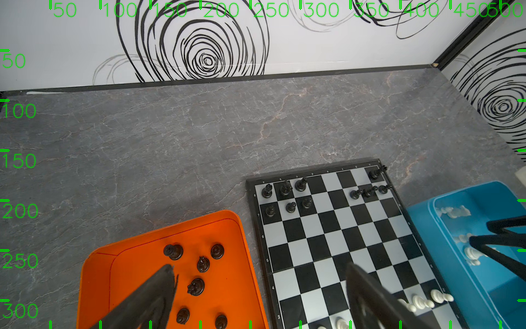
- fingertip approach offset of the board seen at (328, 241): 5.9 in
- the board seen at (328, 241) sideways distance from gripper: right 4.3 in
